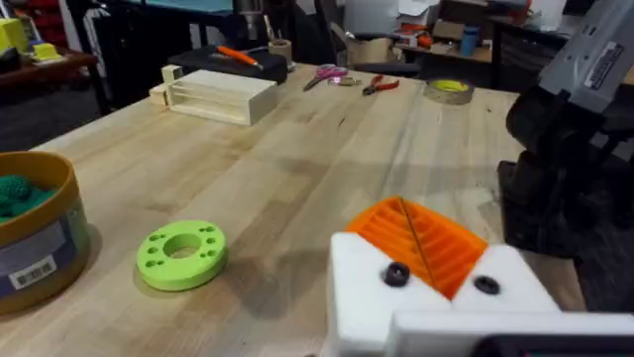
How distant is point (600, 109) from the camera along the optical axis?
0.361m

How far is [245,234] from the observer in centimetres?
41.8

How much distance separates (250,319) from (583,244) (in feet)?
5.502

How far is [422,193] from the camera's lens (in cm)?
50.0

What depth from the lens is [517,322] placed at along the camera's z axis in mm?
85

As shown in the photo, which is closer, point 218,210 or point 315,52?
point 218,210

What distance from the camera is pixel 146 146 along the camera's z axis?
58.9cm

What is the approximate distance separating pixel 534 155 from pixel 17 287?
526mm

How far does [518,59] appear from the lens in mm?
1371

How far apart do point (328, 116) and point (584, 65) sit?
0.431 m

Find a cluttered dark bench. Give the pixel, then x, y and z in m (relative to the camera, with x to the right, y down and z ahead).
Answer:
(475, 45), at (0.818, -0.693, 1.821)

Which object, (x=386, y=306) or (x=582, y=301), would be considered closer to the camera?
(x=386, y=306)

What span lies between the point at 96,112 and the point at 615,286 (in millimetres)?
3213

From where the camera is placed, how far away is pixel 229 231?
1.385 feet

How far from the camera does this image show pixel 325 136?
2.098 feet

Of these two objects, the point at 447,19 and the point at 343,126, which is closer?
the point at 343,126

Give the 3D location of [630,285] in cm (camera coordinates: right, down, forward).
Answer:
(117.0, 37.9, 133.3)

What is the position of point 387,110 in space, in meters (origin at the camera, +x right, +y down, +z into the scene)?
(0.152, -0.148, 0.745)
